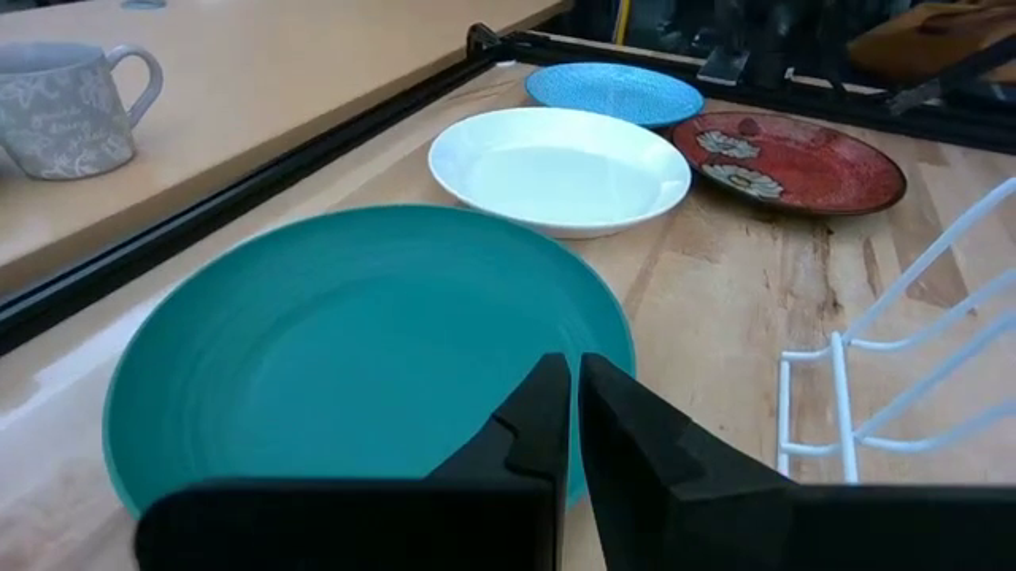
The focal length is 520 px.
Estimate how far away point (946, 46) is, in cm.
119.1
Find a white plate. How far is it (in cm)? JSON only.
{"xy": [569, 172], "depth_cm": 48.8}
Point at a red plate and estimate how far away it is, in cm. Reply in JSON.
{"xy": [788, 160], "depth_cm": 52.5}
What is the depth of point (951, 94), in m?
0.668
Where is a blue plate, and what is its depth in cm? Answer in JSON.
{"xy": [632, 94], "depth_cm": 64.1}
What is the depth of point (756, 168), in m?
0.507
